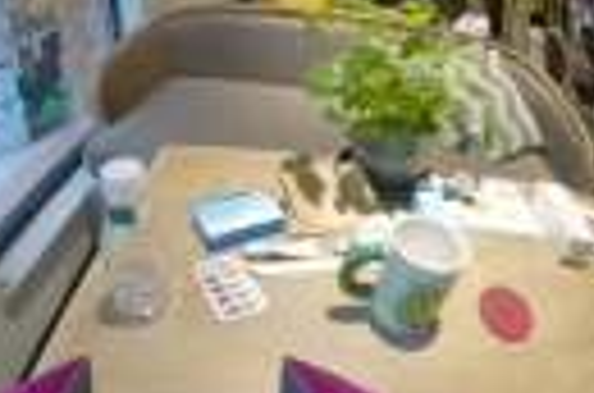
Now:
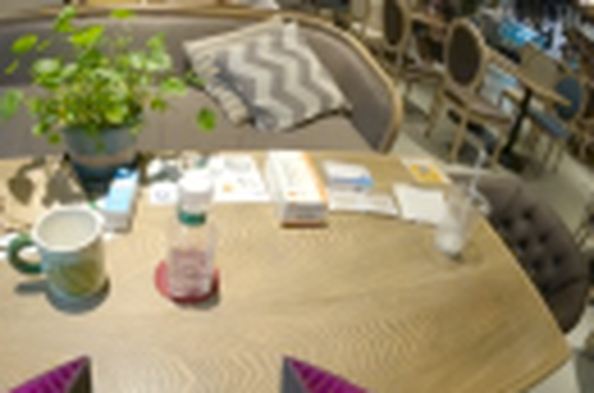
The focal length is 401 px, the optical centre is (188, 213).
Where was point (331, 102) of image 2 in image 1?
[531, 138]
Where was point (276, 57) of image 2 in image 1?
[486, 84]
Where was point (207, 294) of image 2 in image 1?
[525, 331]
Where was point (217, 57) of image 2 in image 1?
hidden
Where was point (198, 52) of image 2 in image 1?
hidden
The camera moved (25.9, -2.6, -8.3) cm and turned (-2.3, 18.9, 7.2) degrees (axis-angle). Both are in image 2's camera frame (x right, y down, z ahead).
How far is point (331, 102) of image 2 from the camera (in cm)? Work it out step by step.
Same point in image 1: (531, 138)
Lens distortion: too large to triangulate
Depth by eye: about 140.2 cm
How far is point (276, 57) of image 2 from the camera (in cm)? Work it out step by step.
Same point in image 1: (486, 84)
Lens distortion: too large to triangulate
Depth by eye: about 138.3 cm
